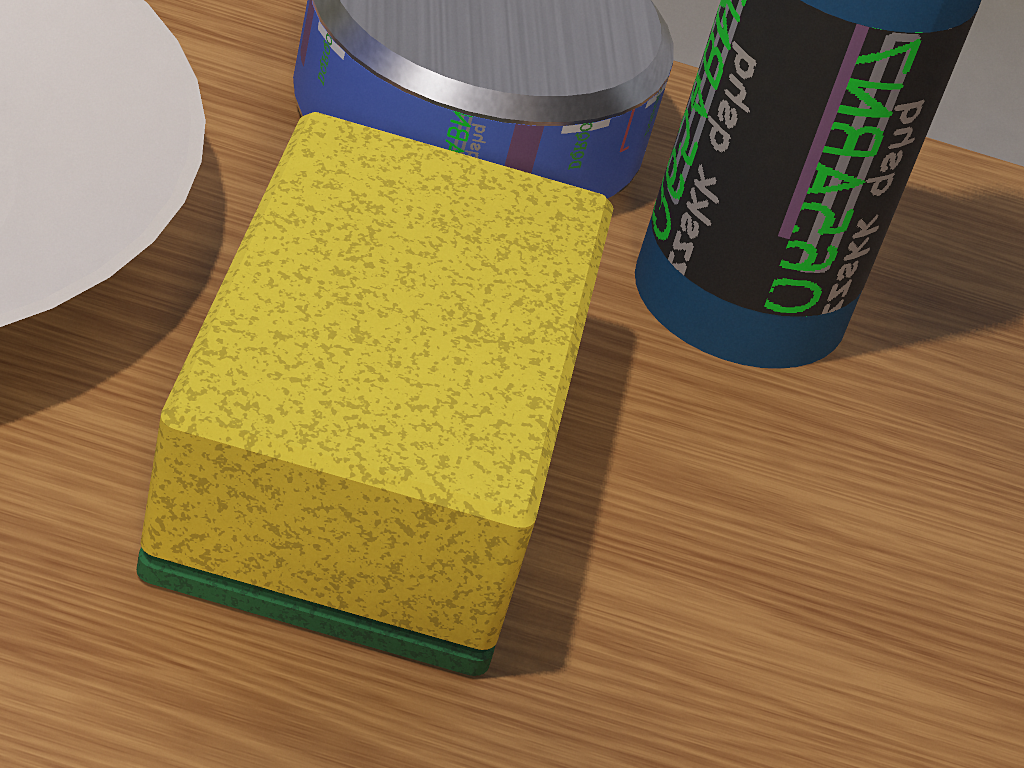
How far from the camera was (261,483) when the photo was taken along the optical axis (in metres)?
0.381

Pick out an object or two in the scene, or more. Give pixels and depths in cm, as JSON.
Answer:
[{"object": "can", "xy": [496, 79], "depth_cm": 48.6}]

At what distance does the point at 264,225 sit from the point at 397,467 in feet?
0.217

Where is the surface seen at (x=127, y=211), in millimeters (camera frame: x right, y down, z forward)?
(-77, -35, 449)

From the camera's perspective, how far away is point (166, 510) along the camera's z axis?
388mm

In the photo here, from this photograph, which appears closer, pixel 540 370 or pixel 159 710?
pixel 159 710

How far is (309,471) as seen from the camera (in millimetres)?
377

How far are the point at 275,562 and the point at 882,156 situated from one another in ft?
0.503

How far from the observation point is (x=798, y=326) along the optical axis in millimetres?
482

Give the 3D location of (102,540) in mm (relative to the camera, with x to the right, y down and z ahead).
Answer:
(-74, 28, 407)

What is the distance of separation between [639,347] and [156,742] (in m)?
0.155

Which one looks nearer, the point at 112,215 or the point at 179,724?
the point at 179,724

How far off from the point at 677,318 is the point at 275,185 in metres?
0.102

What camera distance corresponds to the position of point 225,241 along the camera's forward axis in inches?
18.91

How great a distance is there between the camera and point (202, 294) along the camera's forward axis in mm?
465

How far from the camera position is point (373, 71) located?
0.486 metres

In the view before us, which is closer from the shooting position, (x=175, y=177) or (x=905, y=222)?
(x=175, y=177)

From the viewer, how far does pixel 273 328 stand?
1.307ft
